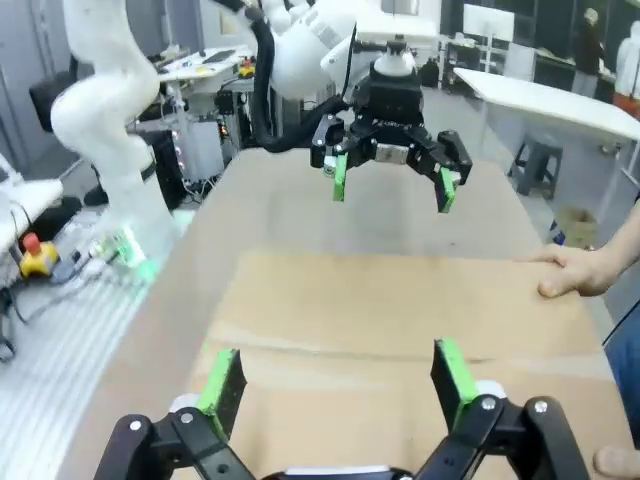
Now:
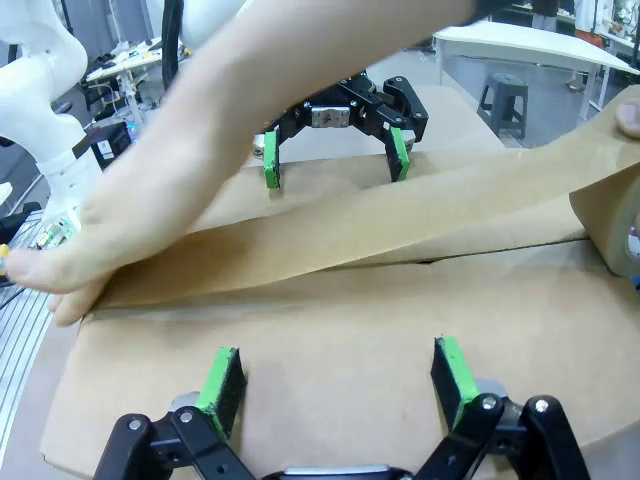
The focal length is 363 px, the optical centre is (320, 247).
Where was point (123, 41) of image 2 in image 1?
[174, 44]
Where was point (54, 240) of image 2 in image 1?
[107, 252]
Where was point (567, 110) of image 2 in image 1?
[598, 173]
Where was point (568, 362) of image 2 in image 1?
hidden
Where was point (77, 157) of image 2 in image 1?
[143, 180]
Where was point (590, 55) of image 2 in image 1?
[624, 128]
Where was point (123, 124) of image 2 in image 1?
[168, 132]
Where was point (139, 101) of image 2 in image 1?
[186, 111]
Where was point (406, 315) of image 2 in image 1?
hidden
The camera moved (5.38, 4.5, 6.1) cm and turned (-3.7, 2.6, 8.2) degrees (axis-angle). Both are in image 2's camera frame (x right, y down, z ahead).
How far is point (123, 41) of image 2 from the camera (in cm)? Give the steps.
Match in image 1: (174, 44)
Lens distortion: too large to triangulate
Depth ≈ 350.0 cm
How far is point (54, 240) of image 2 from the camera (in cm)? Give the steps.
Match in image 1: (107, 252)
Lens distortion: too large to triangulate
Depth ≈ 57.9 cm
